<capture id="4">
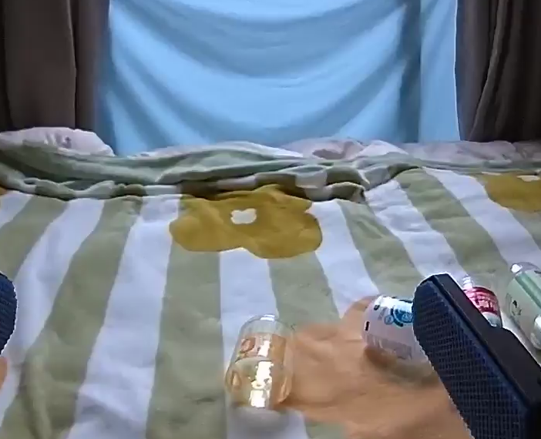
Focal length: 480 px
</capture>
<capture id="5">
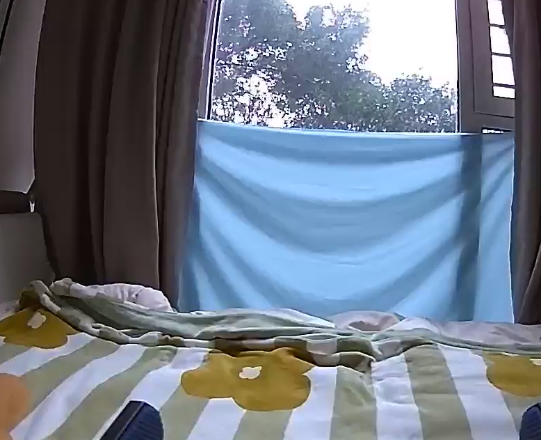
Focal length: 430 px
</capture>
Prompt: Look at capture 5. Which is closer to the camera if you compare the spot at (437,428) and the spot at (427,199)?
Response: the spot at (437,428)

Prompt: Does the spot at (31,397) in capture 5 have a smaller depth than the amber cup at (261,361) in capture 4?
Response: no

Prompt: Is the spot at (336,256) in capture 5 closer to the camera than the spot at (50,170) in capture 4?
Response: no

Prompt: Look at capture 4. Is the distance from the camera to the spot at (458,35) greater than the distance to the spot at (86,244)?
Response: yes

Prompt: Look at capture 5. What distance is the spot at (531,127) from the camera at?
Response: 106 cm

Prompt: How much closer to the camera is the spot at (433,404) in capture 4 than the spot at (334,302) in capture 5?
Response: 91 cm

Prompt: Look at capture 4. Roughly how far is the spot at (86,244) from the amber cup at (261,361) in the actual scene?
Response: 37 cm

